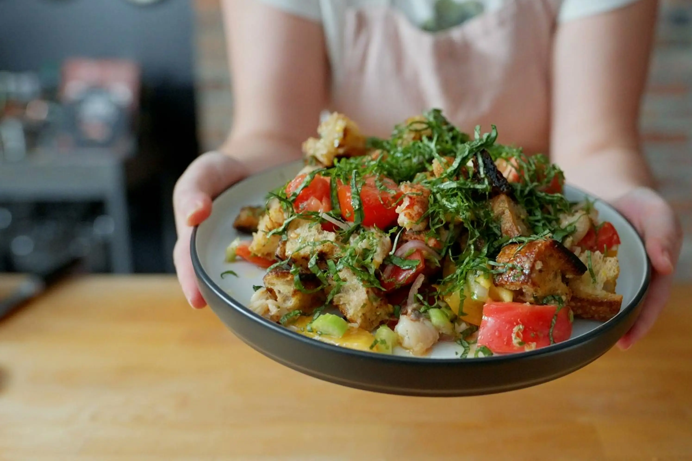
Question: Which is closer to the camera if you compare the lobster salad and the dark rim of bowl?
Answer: The dark rim of bowl.

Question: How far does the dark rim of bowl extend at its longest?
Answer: ~23.9 centimeters.

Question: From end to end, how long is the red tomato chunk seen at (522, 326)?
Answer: ~5.3 centimeters.

